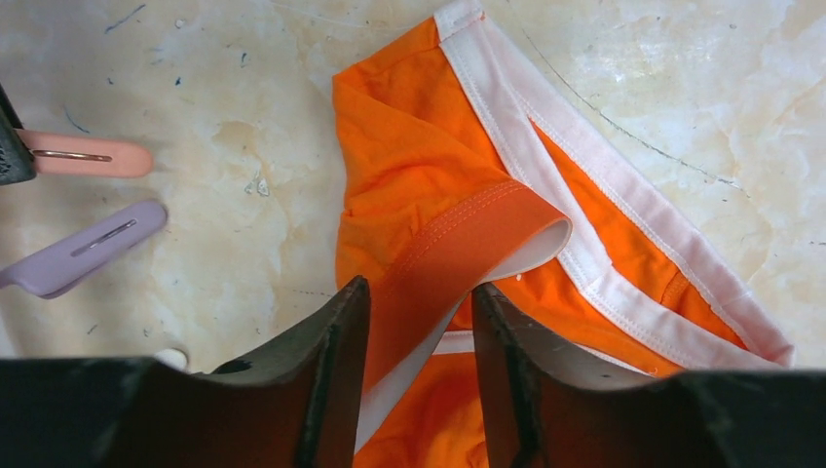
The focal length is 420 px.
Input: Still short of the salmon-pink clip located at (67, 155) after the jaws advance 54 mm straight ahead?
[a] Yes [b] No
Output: [b]
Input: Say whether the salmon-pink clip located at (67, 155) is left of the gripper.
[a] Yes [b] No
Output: [a]
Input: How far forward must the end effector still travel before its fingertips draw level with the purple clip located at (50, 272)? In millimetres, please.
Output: 8 mm
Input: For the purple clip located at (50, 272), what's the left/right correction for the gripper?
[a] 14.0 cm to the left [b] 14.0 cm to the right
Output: [a]
